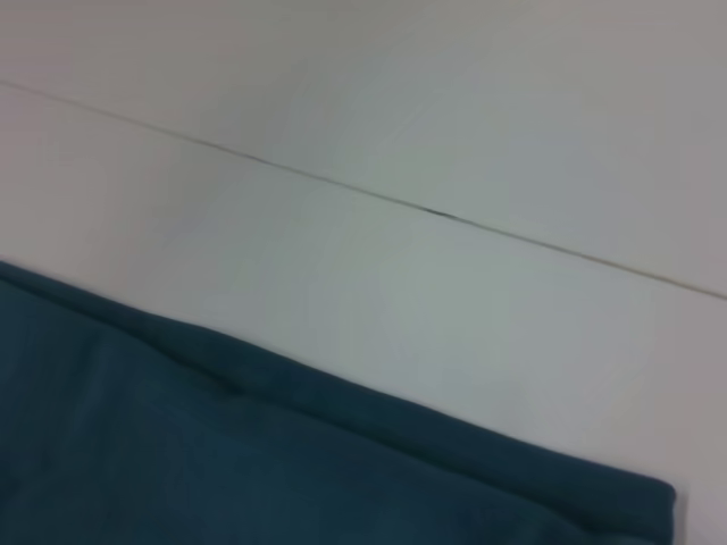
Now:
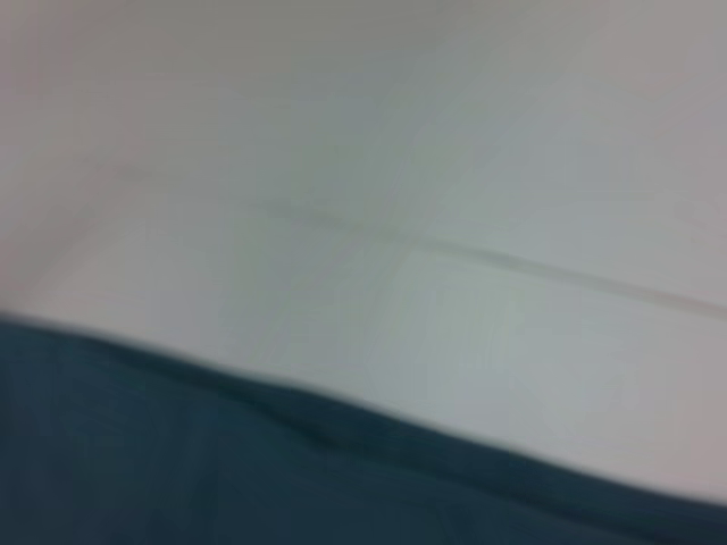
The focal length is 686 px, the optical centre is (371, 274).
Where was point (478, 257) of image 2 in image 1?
[410, 206]
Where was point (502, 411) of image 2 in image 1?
[424, 366]
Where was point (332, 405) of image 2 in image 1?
[253, 356]
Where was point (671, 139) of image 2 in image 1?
[609, 92]
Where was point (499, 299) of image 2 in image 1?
[428, 251]
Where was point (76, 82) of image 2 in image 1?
out of view
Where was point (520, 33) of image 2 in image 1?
out of view
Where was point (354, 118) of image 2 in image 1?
[288, 46]
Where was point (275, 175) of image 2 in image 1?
[200, 103]
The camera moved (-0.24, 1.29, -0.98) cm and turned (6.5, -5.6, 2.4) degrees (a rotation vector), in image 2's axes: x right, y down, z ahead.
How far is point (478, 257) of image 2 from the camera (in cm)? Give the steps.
Same point in image 1: (410, 206)
Lens distortion: small
Without the rotation = (410, 206) rotated by (-6.5, 5.6, -2.4) degrees = (476, 281)
Shift in y = 281 − 257 = 24 px
Pixels from centre = 281 − 274 = 7 px
Depth = (focal length × move down − pixels from centre × move ahead) ÷ shift = (686 × 1.29 − 7 × (-0.98)) ÷ 24 = (884.94 − (-6.86)) ÷ 24 = 891.8 ÷ 24 = 37.2 cm
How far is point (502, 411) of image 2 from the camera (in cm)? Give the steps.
Same point in image 1: (424, 366)
Lens distortion: small
Without the rotation = (424, 366) rotated by (-6.5, 5.6, -2.4) degrees = (500, 445)
Shift in y = 445 − 411 = 34 px
Pixels from centre = 445 − 274 = 171 px
Depth = (focal length × move down − pixels from centre × move ahead) ÷ shift = (686 × 1.29 − 171 × (-0.98)) ÷ 34 = (884.94 − (-167.58)) ÷ 34 = 1052.52 ÷ 34 = 31.0 cm
